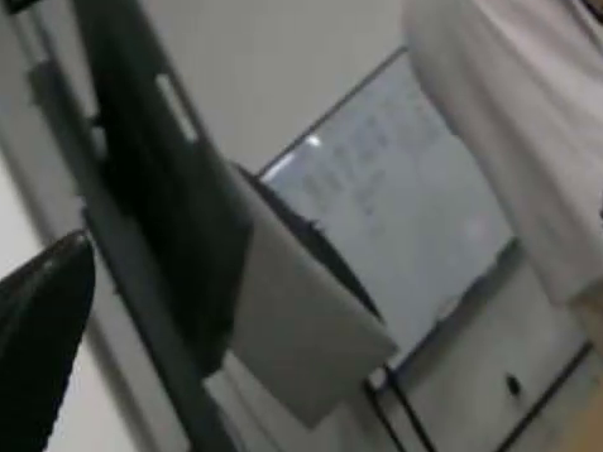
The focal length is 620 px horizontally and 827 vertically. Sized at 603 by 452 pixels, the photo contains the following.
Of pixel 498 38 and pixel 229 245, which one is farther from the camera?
pixel 498 38

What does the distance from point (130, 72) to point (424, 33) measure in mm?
744

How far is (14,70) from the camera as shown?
3.181 metres

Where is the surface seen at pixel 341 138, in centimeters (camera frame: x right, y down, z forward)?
(19.2, -31.2, 288.3)

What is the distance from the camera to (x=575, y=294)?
1.301 meters

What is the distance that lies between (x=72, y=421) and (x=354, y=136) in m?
2.273

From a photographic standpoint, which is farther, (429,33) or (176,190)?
(429,33)

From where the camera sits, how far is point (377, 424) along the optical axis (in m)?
2.913

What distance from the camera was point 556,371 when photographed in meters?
3.070

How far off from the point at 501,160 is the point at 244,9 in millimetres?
2474

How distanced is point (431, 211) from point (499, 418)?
81.2 cm

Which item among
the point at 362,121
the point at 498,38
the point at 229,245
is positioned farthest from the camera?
the point at 362,121

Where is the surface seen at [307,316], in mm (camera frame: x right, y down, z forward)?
(20, 197, 1838)

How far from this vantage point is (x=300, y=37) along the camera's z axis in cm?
353.8

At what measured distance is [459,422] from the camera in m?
2.946

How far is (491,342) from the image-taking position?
10.033ft

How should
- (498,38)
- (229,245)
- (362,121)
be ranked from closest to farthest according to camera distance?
(229,245) < (498,38) < (362,121)

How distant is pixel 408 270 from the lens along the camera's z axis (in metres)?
2.807

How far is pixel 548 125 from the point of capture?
4.017 ft

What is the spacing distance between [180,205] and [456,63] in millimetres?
707

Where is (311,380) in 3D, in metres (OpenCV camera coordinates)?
(0.033, 0.362, 1.971)

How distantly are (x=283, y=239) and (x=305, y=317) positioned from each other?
217 mm
